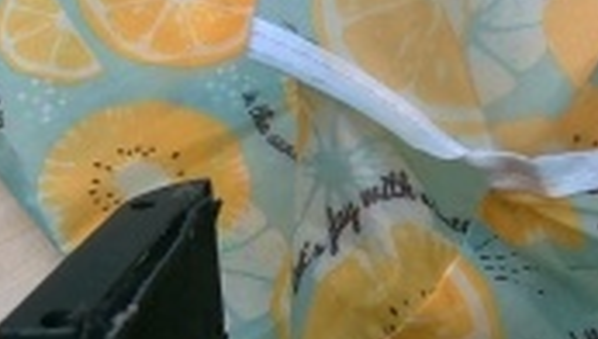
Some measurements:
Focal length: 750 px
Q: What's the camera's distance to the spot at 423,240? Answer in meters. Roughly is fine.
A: 0.13 meters
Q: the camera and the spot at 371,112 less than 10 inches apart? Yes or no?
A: Yes
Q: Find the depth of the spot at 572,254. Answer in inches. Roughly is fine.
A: 5 inches
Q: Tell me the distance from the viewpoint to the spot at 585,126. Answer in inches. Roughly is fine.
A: 6 inches
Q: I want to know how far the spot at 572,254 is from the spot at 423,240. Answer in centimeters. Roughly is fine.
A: 3 centimeters
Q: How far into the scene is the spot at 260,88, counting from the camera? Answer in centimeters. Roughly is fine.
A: 19 centimeters
